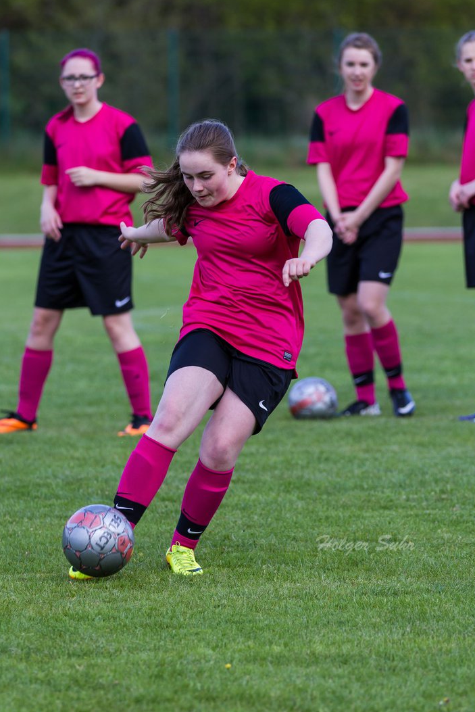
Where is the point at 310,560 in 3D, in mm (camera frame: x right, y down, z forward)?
(289, 811, 9942)

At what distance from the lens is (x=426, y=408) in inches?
669

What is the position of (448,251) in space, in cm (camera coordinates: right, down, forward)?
(368, -181, 4354)

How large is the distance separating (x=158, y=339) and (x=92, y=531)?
1437cm

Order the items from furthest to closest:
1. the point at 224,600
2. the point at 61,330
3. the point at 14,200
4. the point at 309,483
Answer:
the point at 14,200 → the point at 61,330 → the point at 309,483 → the point at 224,600

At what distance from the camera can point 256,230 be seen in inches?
382

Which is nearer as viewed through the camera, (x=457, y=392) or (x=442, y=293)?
(x=457, y=392)

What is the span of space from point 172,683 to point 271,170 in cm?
5585

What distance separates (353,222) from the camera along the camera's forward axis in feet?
51.8

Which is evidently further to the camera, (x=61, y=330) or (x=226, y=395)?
(x=61, y=330)

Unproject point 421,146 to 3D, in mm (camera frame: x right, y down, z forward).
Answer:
(4828, -5482, 65535)

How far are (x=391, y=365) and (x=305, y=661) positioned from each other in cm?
880

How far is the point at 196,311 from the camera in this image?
989 centimetres

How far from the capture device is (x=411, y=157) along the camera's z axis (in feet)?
214

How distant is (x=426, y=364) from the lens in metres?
20.5

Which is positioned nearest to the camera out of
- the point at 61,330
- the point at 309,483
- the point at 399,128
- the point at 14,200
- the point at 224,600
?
the point at 224,600

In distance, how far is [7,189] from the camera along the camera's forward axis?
59.0 m

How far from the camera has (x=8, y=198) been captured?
57117 millimetres

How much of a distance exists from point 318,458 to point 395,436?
1.32 m

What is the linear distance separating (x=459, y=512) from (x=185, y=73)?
52338 millimetres

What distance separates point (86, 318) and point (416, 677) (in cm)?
1990

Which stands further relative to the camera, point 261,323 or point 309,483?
point 309,483

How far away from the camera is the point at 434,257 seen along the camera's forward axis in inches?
1630
